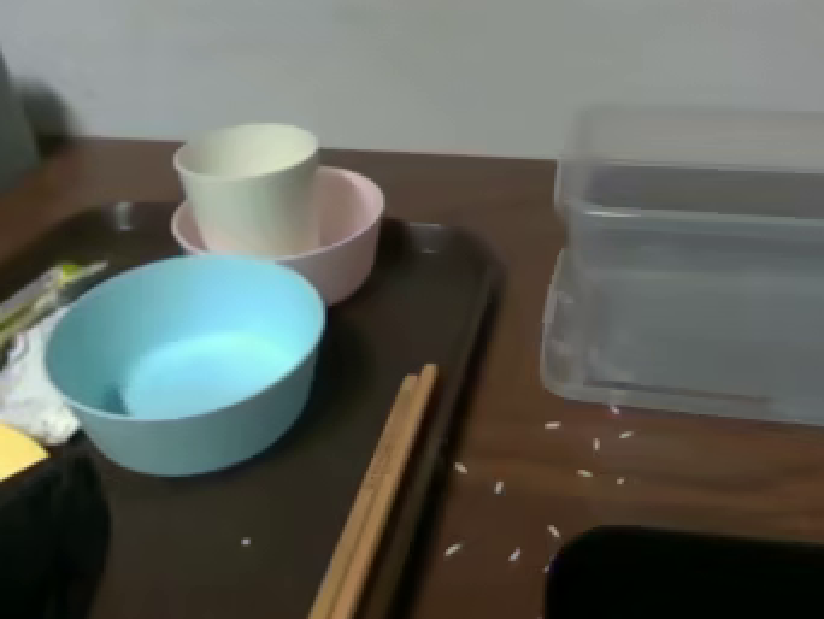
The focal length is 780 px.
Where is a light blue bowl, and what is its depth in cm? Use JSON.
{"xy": [184, 343], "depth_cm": 38.8}
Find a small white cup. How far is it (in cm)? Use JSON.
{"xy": [242, 198], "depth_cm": 39.5}
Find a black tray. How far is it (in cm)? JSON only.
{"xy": [206, 598], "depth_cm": 28.1}
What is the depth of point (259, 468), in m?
0.337
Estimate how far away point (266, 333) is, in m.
0.390
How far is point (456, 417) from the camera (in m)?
0.365
